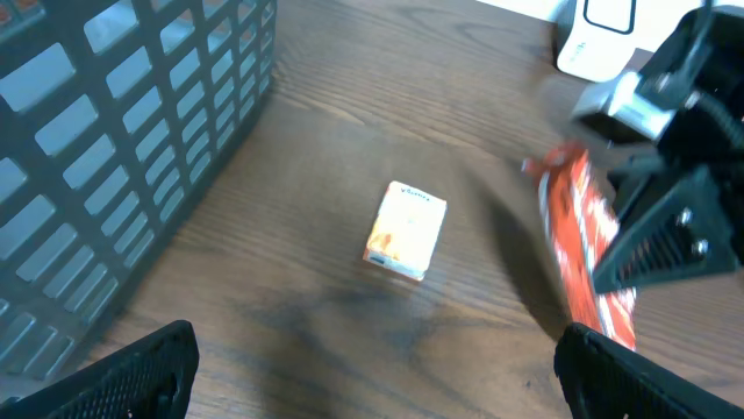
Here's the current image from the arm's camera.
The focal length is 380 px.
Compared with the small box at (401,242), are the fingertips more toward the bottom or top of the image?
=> bottom
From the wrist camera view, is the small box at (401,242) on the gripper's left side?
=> no
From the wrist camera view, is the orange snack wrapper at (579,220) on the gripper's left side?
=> no
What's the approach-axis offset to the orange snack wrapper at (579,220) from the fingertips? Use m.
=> 0.122 meters
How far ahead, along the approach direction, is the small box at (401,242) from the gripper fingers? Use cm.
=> 19.1 centimeters
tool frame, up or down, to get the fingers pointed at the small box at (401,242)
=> down
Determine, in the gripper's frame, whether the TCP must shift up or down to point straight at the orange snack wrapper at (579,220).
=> down
